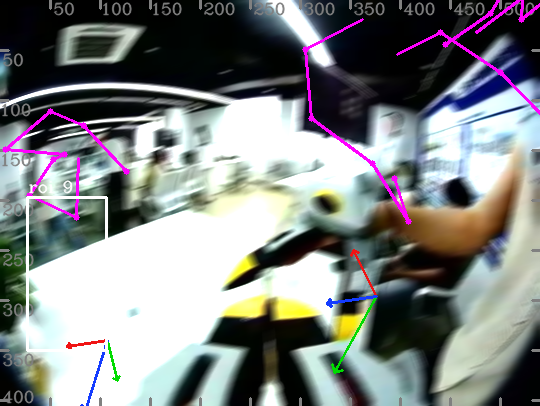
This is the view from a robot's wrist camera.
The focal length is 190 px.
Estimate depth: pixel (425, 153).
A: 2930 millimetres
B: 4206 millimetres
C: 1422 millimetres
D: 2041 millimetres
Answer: A
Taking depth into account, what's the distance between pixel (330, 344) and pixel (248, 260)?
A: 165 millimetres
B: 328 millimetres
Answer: A
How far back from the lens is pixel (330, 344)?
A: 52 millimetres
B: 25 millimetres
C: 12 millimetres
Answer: A
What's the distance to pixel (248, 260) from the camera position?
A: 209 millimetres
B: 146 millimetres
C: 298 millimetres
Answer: A
